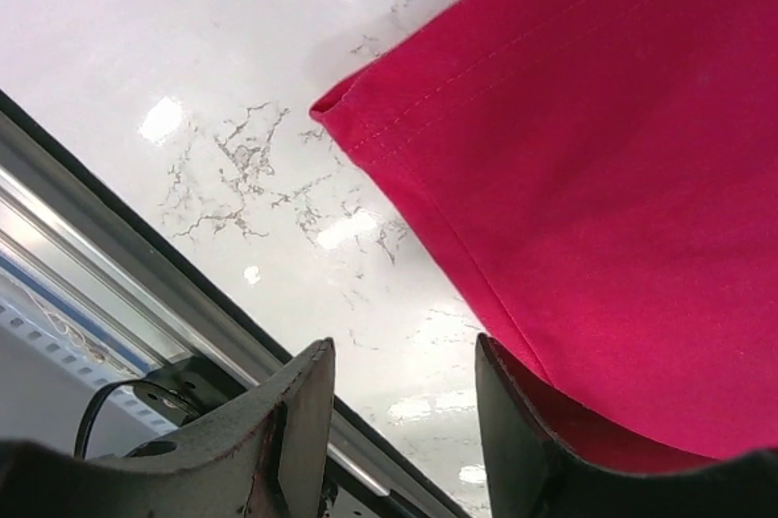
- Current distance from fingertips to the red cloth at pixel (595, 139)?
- Something like 77 mm.
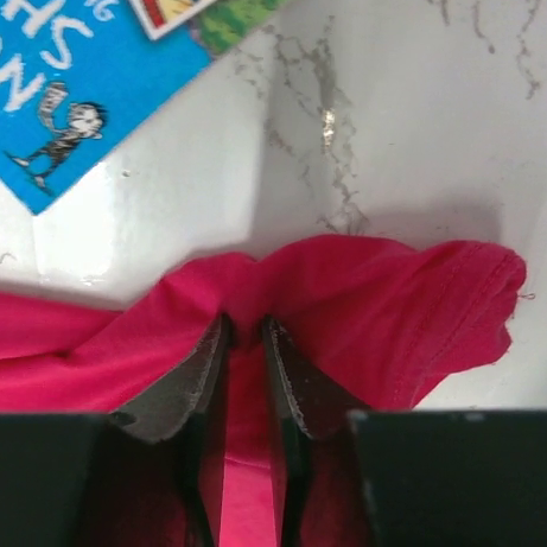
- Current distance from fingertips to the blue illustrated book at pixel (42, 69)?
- Something like 93 mm.
